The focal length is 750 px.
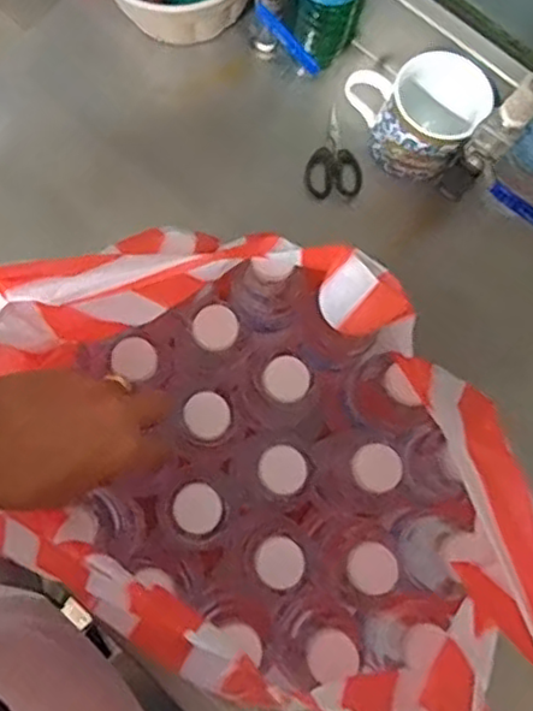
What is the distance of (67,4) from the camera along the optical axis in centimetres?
72.5

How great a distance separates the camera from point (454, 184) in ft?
2.45

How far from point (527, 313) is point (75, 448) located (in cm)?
58.8

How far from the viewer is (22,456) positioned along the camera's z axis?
1.330ft

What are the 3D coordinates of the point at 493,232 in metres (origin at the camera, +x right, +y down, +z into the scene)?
(0.245, -0.138, 0.829)

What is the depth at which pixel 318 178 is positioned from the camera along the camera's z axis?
2.452 feet

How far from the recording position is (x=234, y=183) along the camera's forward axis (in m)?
0.85

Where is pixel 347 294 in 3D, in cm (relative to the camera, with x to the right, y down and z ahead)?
(4.7, -3.8, 44.9)

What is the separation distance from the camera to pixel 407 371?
516mm

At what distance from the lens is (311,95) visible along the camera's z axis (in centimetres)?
80.0

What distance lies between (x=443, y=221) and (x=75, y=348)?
49.6 cm

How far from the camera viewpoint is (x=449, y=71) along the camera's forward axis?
680 mm

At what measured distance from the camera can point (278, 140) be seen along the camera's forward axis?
0.83m

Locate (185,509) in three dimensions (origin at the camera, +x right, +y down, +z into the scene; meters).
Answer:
(-0.054, 0.098, 0.498)
